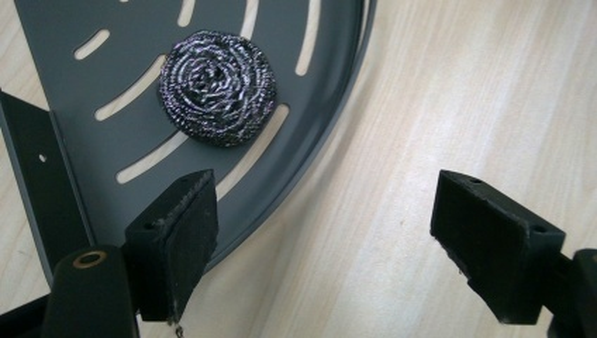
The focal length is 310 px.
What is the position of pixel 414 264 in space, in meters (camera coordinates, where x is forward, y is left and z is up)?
(0.180, -0.069, -0.056)

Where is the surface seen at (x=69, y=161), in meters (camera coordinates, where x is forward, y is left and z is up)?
(0.178, 0.134, 0.005)

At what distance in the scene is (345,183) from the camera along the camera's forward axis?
0.184 m

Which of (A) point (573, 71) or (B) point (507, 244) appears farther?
(A) point (573, 71)

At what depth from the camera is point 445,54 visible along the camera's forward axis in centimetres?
19.8

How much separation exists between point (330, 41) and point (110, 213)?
168mm

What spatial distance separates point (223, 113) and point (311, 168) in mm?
64

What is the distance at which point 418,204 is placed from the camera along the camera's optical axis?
18.5cm

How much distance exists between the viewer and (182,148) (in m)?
0.182

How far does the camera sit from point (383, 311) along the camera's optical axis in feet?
0.577

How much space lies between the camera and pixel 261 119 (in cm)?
16.3

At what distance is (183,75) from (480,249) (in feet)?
0.459

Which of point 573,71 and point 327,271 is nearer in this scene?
point 327,271

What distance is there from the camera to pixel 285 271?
17.6cm

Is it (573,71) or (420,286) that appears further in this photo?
(573,71)

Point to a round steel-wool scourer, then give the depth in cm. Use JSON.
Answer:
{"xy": [217, 88], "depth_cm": 14.5}

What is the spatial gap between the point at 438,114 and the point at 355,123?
0.054m

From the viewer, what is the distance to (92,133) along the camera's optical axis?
0.181m

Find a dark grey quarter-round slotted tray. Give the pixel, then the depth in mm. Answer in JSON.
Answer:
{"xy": [64, 78], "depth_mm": 184}
